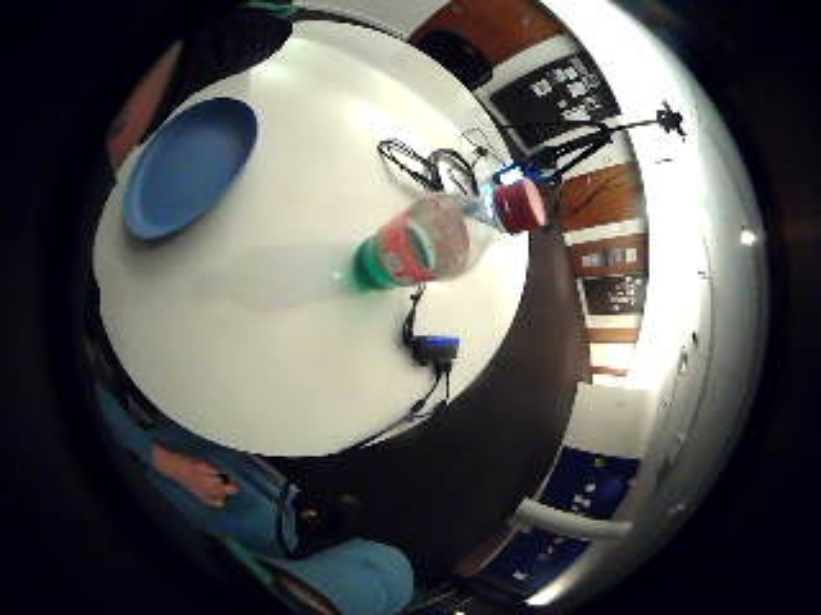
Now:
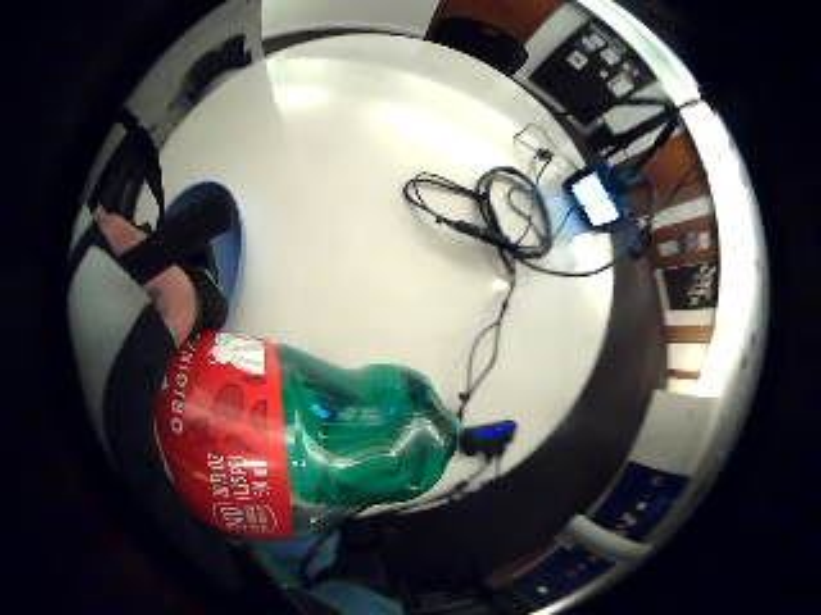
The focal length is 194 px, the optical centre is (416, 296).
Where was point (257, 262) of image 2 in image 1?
[256, 167]
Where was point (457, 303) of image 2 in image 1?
hidden
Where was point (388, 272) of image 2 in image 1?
[361, 195]
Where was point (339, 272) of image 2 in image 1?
[324, 187]
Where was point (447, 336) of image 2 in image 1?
hidden
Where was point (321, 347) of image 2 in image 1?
[301, 239]
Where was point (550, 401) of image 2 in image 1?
[483, 329]
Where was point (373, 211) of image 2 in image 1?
[354, 153]
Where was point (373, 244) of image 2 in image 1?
[352, 174]
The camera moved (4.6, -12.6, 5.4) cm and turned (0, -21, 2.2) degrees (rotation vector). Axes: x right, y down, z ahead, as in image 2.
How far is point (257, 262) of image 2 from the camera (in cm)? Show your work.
In image 1: (256, 167)
Lens distortion: too large to triangulate
Depth ≈ 18.9 cm
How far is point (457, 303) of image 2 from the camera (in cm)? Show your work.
In image 1: hidden, so can't triangulate
Depth ≈ 25.0 cm
